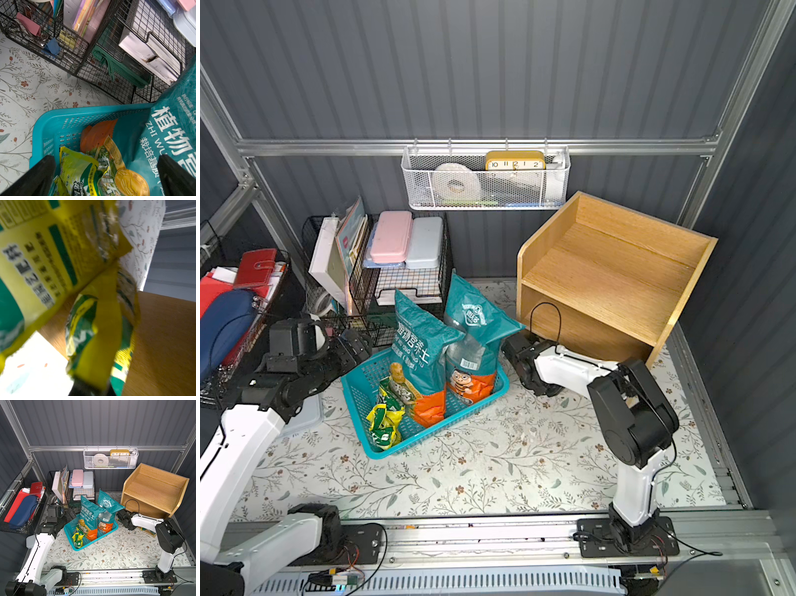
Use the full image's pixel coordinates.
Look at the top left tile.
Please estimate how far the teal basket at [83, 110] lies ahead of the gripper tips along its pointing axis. About 112 millimetres along the axis.
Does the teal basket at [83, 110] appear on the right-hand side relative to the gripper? No.
